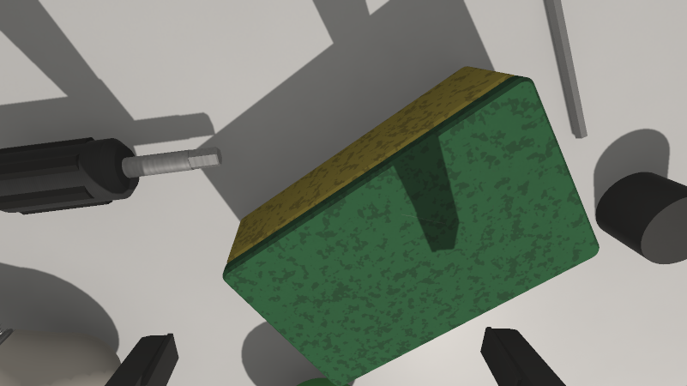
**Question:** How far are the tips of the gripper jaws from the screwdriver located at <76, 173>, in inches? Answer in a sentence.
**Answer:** The screwdriver located at <76, 173> lies roughly 3.8 inches from the fingertips.

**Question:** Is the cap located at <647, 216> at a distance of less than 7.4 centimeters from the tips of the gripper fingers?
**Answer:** no

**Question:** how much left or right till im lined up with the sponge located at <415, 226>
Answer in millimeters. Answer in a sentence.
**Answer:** The lateral offset of the sponge located at <415, 226> from the gripper fingertips is 27 millimeters to the right.

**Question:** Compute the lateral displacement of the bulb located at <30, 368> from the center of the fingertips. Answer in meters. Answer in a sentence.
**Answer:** The left-right offset of the bulb located at <30, 368> with respect to the end effector is 0.116 meters to the left.

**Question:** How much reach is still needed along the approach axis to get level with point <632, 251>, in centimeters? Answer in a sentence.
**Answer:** The along-axis distance from the fingertips to point <632, 251> works out to 6.8 centimeters.

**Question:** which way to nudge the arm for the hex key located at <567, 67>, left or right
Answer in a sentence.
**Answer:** Relative to my fingers, the hex key located at <567, 67> is on my right.

